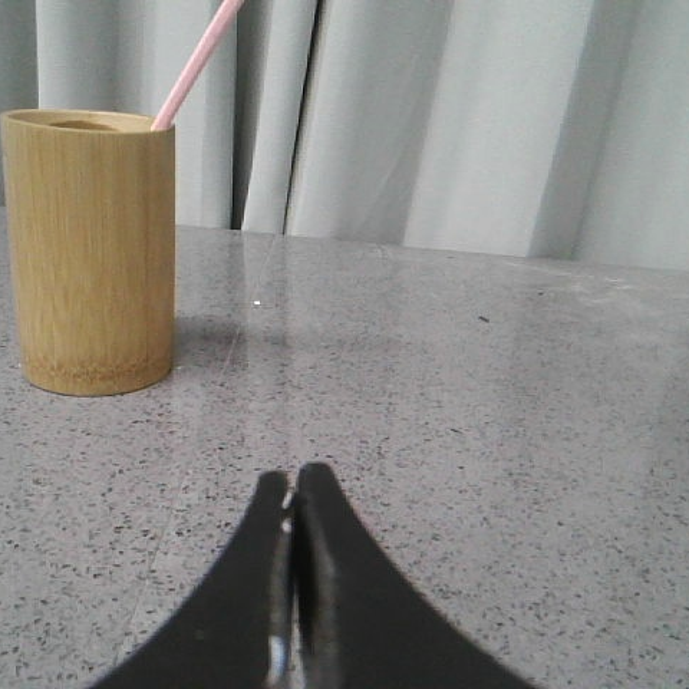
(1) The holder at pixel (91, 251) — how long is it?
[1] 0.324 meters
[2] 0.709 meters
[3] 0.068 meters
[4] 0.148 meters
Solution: 4
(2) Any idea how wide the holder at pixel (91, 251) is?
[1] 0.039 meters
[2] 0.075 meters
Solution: 2
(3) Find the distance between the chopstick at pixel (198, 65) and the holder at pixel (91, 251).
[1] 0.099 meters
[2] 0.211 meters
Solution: 1
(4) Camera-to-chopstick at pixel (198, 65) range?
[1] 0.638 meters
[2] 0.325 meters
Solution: 2
